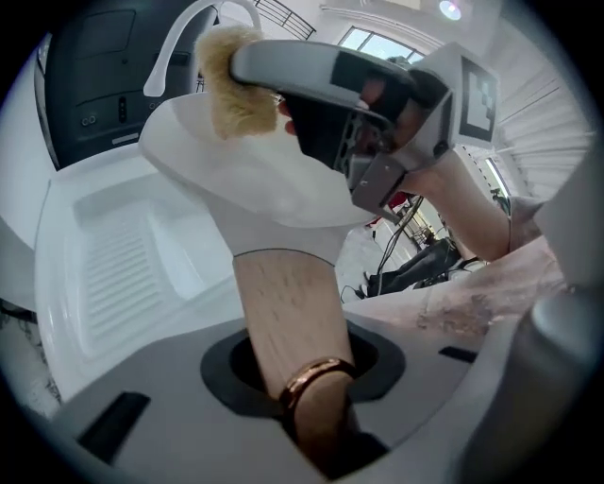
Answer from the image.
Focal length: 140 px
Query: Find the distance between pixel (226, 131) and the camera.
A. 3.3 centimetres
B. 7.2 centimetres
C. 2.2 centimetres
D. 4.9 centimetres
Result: B.
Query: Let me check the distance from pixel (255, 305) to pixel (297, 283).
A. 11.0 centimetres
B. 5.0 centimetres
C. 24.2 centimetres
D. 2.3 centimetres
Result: D.
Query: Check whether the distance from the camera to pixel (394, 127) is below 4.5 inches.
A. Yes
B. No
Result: A.
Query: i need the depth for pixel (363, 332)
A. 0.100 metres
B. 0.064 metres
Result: B.
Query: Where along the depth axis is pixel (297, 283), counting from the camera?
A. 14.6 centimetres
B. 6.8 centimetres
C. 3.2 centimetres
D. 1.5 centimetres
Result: B.
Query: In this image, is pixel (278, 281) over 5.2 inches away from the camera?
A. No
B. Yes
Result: A.
